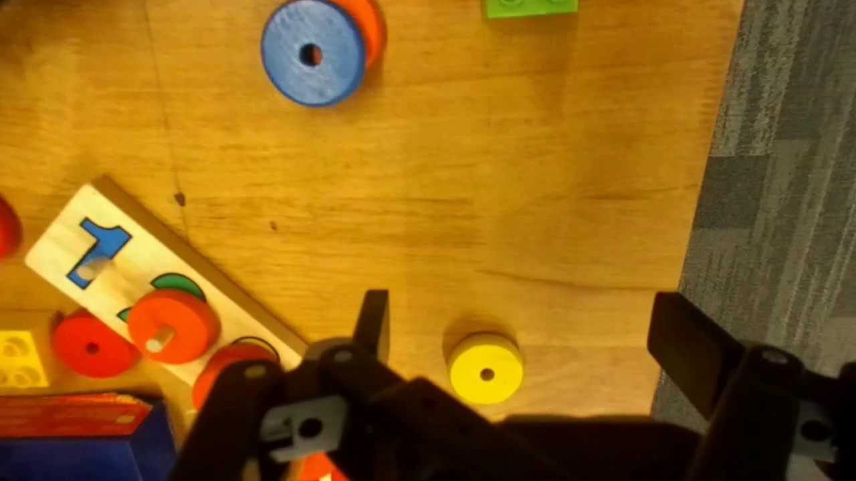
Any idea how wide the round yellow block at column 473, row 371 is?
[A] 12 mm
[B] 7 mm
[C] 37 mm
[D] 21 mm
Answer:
[C]
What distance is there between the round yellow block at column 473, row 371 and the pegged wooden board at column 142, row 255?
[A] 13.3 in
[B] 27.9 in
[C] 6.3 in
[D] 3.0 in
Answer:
[C]
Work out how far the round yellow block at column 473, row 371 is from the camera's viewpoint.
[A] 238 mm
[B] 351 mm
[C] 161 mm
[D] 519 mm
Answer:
[A]
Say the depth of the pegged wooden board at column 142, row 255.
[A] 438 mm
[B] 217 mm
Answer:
[B]
